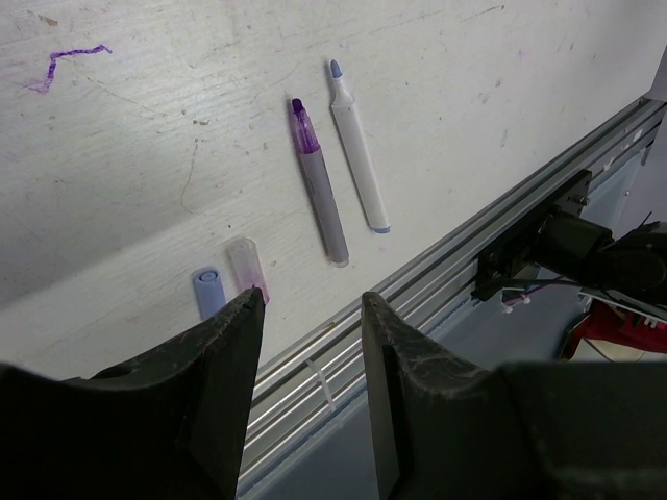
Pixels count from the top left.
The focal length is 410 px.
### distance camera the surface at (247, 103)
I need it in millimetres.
It's 175 mm away.

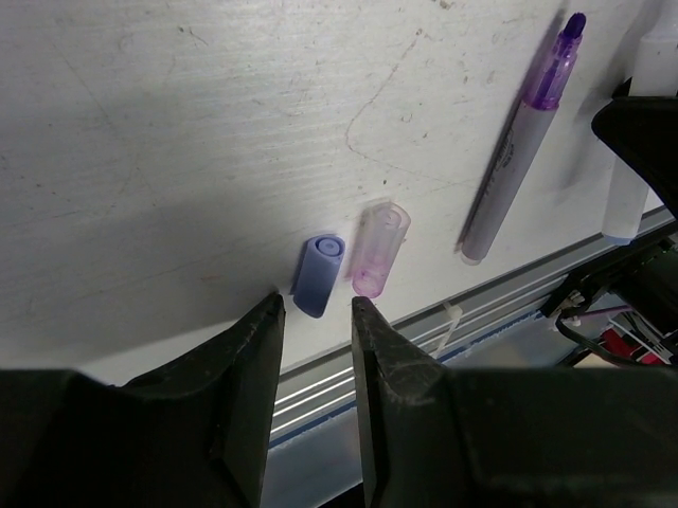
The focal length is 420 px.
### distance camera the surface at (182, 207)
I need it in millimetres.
It's 99 mm away.

